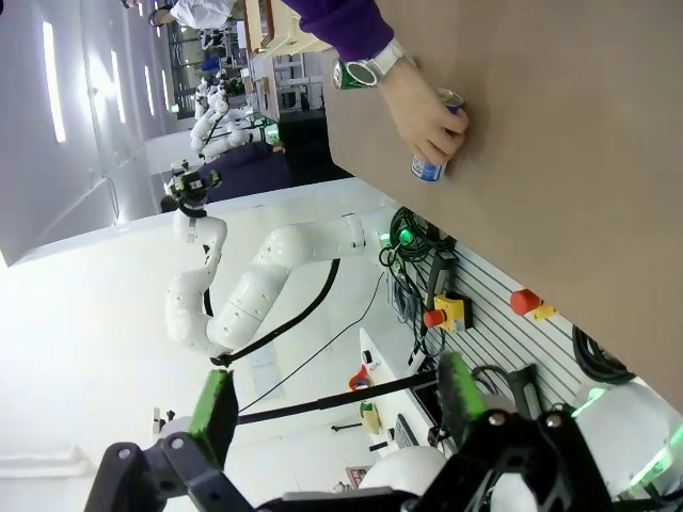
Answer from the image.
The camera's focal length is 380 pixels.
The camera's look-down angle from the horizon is 14°.
